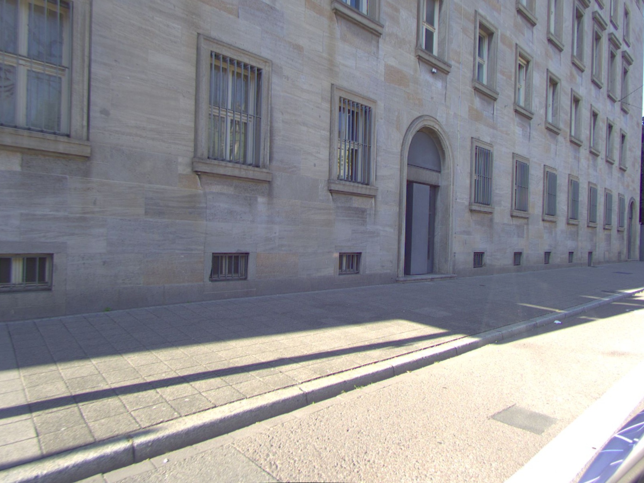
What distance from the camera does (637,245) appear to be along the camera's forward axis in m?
31.1

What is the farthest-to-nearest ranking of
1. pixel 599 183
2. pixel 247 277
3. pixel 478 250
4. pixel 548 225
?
pixel 599 183, pixel 548 225, pixel 478 250, pixel 247 277

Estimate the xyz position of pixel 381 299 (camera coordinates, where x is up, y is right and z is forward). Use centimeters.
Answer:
(-116, 124, 838)

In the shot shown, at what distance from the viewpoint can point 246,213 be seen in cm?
787

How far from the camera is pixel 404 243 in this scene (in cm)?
1128

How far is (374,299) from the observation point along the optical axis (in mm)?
8352

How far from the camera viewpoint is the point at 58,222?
5.71 metres

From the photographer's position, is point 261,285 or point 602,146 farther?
point 602,146

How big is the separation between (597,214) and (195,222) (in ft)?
79.6

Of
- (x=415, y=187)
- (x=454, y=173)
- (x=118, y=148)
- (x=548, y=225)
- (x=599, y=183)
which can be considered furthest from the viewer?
(x=599, y=183)

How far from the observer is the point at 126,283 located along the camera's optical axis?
6.36 meters

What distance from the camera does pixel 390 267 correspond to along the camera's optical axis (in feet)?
36.0

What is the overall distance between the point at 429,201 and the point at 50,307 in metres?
10.3

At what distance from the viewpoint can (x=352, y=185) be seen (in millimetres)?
9756

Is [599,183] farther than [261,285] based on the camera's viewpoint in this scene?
Yes

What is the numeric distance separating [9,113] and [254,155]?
4.06m

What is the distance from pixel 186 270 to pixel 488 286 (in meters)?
8.32

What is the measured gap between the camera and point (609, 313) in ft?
28.8

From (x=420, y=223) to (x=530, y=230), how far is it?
25.4 feet

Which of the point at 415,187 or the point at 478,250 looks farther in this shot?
the point at 478,250

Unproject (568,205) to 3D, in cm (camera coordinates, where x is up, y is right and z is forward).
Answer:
(173, 1226, 2039)

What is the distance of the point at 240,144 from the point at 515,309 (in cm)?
648

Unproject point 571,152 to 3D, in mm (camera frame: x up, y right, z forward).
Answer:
(4312, 12519, 20527)
